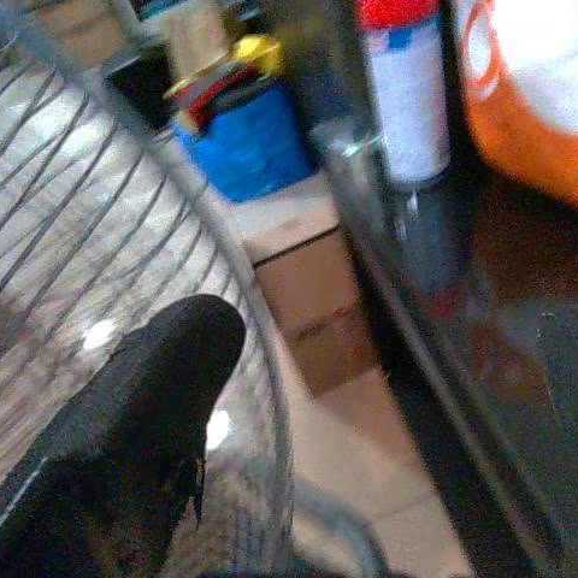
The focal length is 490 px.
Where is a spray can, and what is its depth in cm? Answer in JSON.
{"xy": [400, 29], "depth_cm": 39.7}
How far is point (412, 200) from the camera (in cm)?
50.9
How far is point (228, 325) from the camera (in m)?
0.100
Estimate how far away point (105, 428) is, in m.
0.062
